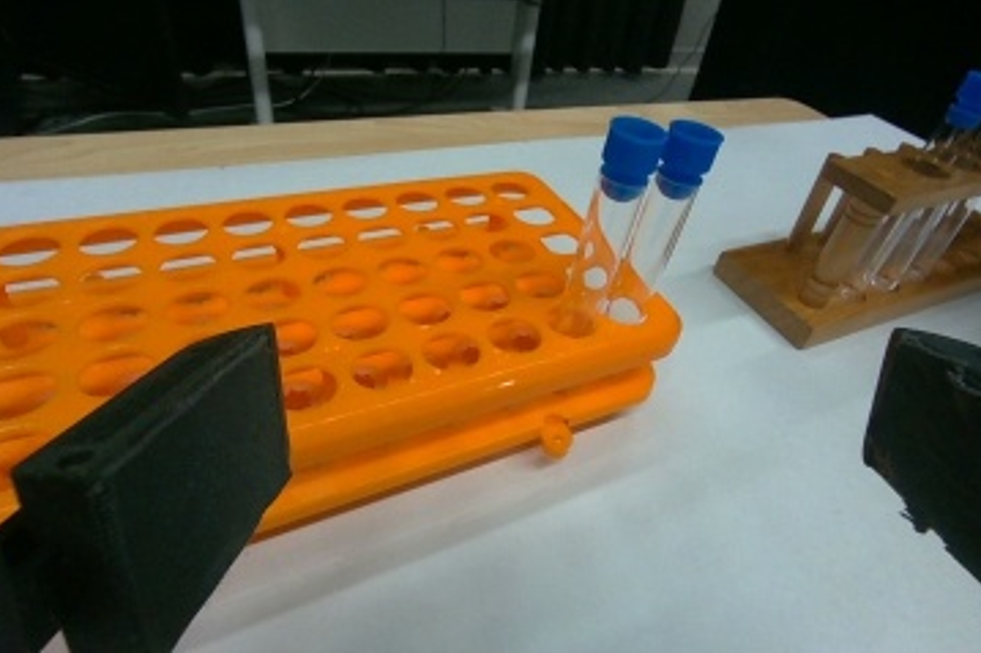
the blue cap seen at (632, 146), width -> Approximately 15 millimeters.
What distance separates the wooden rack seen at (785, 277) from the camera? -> Approximately 313 millimeters.
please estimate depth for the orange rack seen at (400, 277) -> Approximately 216 millimeters.
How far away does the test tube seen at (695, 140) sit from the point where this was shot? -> Approximately 169 millimeters.
